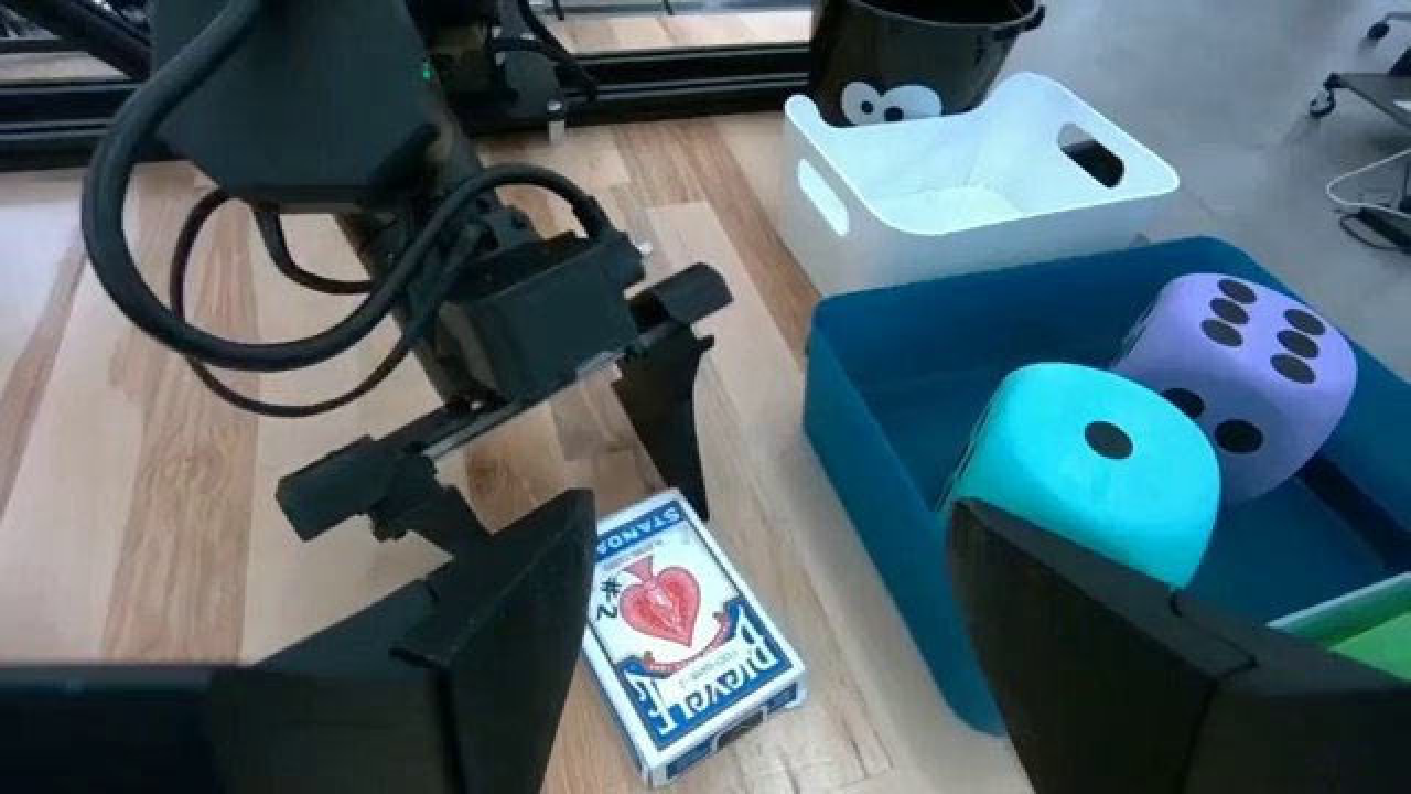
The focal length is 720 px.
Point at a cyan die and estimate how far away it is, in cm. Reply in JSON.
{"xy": [1085, 455], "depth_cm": 25.4}
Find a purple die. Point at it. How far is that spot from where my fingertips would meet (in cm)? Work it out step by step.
Where the fingertips would meet: at (776, 523), depth ≈ 10.9 cm
Purple die: at (1231, 349), depth ≈ 29.8 cm
Forward = object depth - fingertip depth = 29.8 - 10.9 = 18.9 cm
Right of the fingertips ≈ 20.9 cm
Down from the fingertips ≈ -4.0 cm
Distance = √(forward² + right² + down²) = √(18.9² + 20.9² + (-4.0)²) = 28.5 cm
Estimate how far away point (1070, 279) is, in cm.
36.4
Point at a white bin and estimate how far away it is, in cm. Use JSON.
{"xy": [953, 195], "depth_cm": 49.1}
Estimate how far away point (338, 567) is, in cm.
28.9
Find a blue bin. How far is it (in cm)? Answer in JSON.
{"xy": [918, 345], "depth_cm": 36.5}
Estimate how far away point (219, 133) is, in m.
0.17
